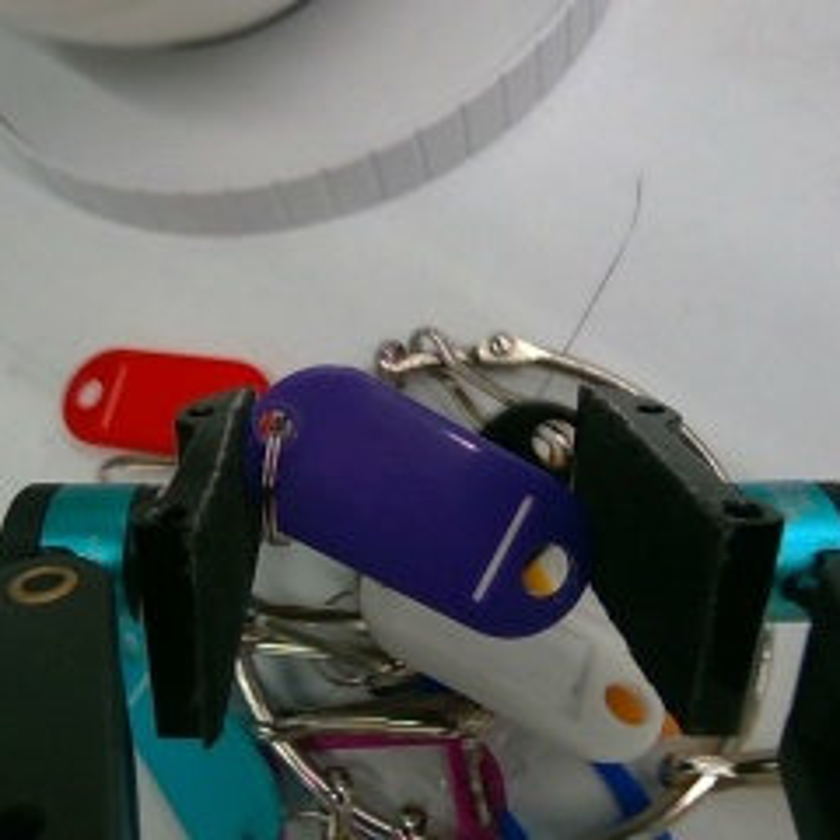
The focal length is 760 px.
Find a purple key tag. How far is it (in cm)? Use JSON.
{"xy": [386, 488], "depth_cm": 8.5}
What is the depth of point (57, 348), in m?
0.167
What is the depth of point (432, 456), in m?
0.085
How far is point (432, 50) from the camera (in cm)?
15.6
